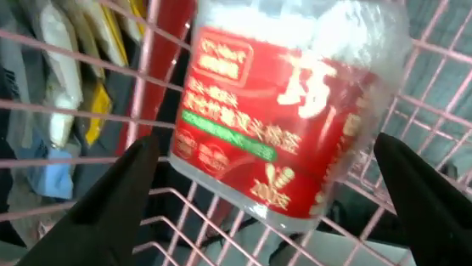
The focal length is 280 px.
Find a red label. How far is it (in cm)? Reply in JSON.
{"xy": [267, 130], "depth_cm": 13.8}
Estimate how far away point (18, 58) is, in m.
0.368
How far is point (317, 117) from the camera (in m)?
0.129
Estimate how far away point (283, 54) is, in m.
0.130
